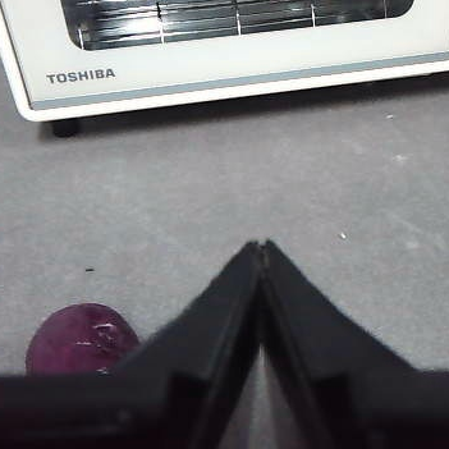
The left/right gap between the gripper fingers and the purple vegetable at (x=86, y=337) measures 64 millimetres to the left.
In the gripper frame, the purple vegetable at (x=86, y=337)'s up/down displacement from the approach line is 70 millimetres down.
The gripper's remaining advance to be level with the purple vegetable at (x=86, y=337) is 69 millimetres.
